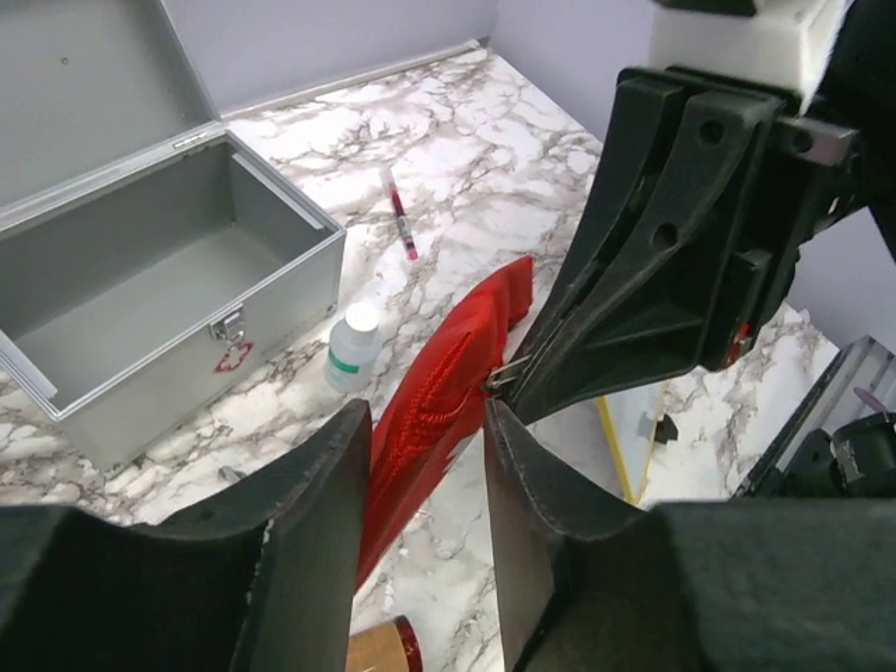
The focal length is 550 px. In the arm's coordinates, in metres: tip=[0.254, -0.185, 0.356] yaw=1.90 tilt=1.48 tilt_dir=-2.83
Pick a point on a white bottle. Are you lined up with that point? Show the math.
White bottle: pixel (356, 342)
Spot straight below the gripper: (413, 444)
Offset right in the picture ≈ -0.016 m
Offset up in the picture ≈ 0.191 m
Picture right, in the arm's axes = (cos(yaw), sin(yaw)) = (cos(1.90), sin(1.90)) = (-0.323, 0.946)
Picture up, in the arm's axes = (-sin(yaw), cos(yaw)) = (-0.946, -0.323)
Move = offset right * picture right + offset up * picture up = -0.016 * (-0.323, 0.946) + 0.191 * (-0.946, -0.323) = (-0.176, -0.077) m
Target = tip + move = (0.254, -0.185) + (-0.176, -0.077) = (0.078, -0.262) m
Distance to move = sqrt((-0.176)^2 + (-0.077)^2) = 0.192 m
Lined up (within 0.02 m)? 0.192 >= 0.02, so no
